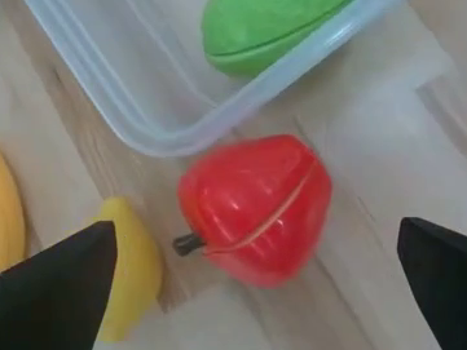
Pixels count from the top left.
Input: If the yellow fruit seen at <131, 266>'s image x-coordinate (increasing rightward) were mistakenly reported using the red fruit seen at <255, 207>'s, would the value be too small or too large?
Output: too large
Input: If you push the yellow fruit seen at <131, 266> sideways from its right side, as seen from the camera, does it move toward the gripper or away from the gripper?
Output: away from the gripper
